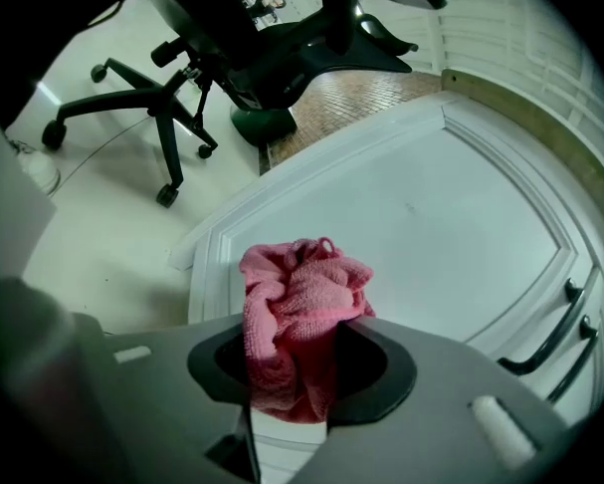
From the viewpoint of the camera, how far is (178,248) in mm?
311

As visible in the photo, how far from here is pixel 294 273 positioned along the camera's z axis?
0.304 ft

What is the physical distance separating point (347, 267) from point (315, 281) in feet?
0.074

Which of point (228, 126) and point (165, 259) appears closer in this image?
point (165, 259)

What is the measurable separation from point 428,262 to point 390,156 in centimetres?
12.3

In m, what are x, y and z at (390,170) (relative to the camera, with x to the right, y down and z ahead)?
(0.095, -0.075, 0.137)

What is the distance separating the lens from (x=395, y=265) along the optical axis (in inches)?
4.10

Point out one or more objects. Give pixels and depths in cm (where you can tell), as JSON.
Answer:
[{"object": "handles", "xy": [555, 334]}, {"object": "pink terry cloth", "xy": [302, 289], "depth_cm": 8.3}]

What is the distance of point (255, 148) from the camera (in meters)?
1.453

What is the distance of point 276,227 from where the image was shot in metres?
0.179

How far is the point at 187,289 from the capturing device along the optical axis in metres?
0.339

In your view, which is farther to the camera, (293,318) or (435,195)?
(435,195)

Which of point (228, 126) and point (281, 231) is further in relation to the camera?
point (228, 126)

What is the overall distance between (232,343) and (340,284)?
0.068 metres

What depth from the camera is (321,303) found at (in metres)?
0.077

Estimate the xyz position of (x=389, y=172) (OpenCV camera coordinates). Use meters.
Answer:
(0.093, -0.072, 0.136)

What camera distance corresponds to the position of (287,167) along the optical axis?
0.216 meters

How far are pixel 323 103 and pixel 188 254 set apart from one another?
221.4 cm
